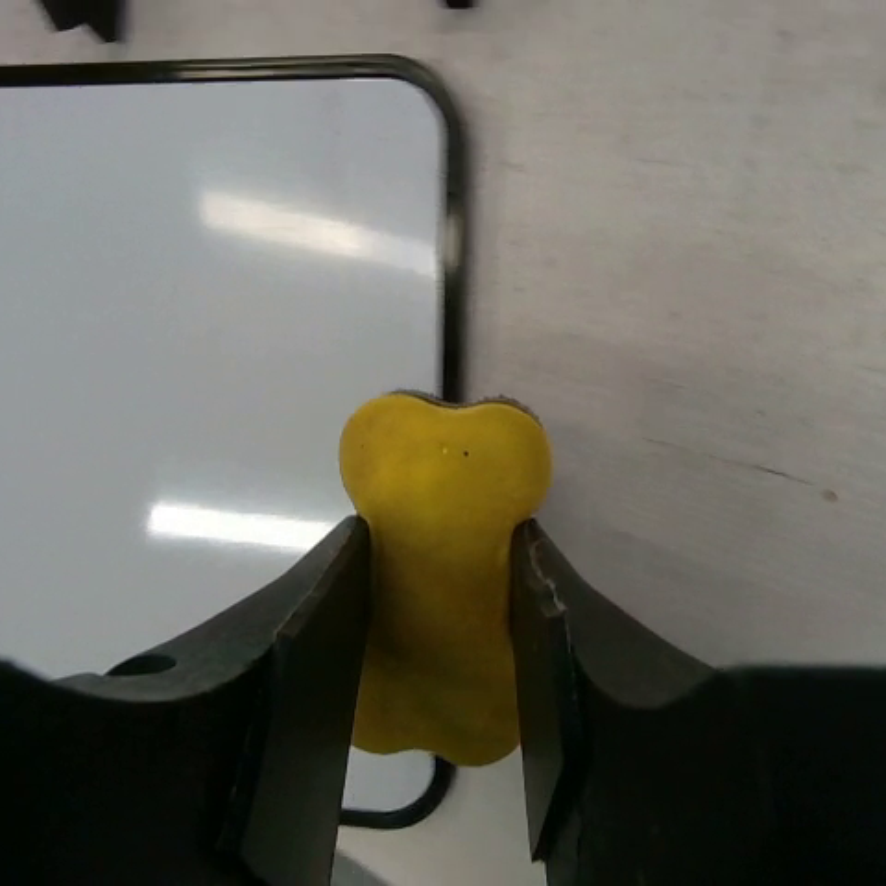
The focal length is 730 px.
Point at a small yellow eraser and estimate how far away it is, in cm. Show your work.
Pixel: (442, 478)
Endpoints: (424, 749), (450, 405)
Size in the image = √((450 − 424)² + (749 − 405)²) = 345 px
Real size ≈ 6.7 cm
Distance from the camera = focal length × real size ÷ size in the image = 730 × 6.7 ÷ 345 = 14.2 cm
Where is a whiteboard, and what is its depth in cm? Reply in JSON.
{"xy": [154, 285], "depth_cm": 25.8}
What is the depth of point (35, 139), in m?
0.29
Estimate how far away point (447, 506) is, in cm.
13.4
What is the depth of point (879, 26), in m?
0.14
